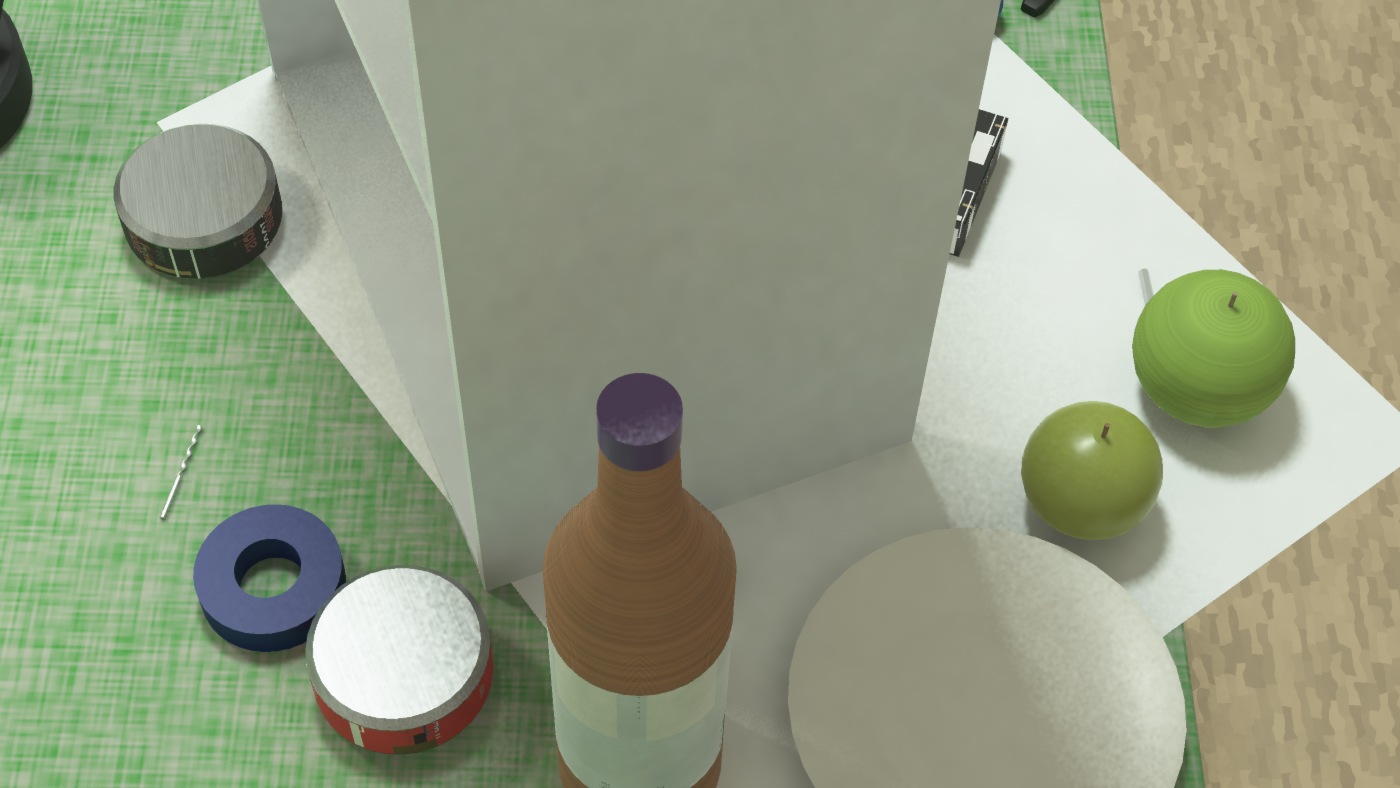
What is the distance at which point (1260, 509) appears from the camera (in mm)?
1067

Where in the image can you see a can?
(198,201)

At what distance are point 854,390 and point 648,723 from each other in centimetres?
22.8

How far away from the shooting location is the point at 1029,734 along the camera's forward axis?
99.2 cm

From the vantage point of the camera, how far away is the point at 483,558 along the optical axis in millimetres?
1004

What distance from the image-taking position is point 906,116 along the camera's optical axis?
852 mm

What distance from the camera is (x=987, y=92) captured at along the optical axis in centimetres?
121.4

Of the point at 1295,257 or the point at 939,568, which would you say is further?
the point at 1295,257

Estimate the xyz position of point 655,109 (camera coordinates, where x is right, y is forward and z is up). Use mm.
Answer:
(-16, 784, 105)

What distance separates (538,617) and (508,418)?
0.482 ft

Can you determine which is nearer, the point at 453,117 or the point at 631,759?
the point at 453,117

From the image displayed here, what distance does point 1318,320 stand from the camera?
2240 mm

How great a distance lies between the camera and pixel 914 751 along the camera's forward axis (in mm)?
986

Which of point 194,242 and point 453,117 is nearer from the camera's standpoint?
point 453,117

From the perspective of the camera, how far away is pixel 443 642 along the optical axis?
97.7 cm

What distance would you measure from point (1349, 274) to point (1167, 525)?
1314 mm

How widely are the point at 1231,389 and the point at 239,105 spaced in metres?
0.567

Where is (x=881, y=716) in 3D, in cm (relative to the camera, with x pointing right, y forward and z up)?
(8.5, 99.5, -15.2)
